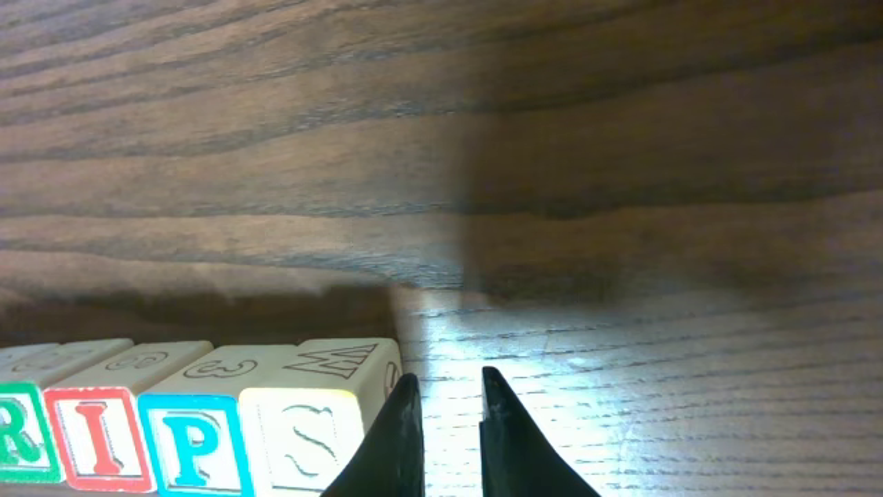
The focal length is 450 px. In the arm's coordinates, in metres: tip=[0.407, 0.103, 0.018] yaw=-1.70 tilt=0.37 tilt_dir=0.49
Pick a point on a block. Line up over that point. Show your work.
Block: at (90, 399)
Going straight down, the gripper lands at: (459, 363)
Error right in the picture ≈ -0.091 m
Error up in the picture ≈ -0.007 m
Picture right, in the arm's axes = (cos(yaw), sin(yaw)) = (cos(-1.70), sin(-1.70)) = (-0.129, -0.992)
Picture up, in the arm's axes = (-sin(yaw), cos(yaw)) = (0.992, -0.129)
Move = error right × picture right + error up × picture up = -0.091 × (-0.129, -0.992) + (-0.007) × (0.992, -0.129) = (0.005, 0.091) m
Goal = tip + move = (0.407, 0.103) + (0.005, 0.091) = (0.412, 0.194) m
Length of the move = √(0.005² + 0.091²) = 0.091 m
Lined up to begin with (within 0.02 m)? 0.091 ≥ 0.02, so no
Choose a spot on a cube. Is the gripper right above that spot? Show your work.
Cube: at (311, 407)
Going straight down, the gripper lands at: (459, 363)
Error right in the picture ≈ -0.029 m
Error up in the picture ≈ -0.002 m
Picture right, in the arm's axes = (cos(yaw), sin(yaw)) = (cos(-1.70), sin(-1.70)) = (-0.129, -0.992)
Picture up, in the arm's axes = (-sin(yaw), cos(yaw)) = (0.992, -0.129)
Move = error right × picture right + error up × picture up = -0.029 × (-0.129, -0.992) + (-0.002) × (0.992, -0.129) = (0.002, 0.029) m
Goal = tip + move = (0.407, 0.103) + (0.002, 0.029) = (0.409, 0.132) m
Length of the move = √(0.002² + 0.029²) = 0.029 m
Lined up (within 0.02 m)? 0.029 ≥ 0.02, so no
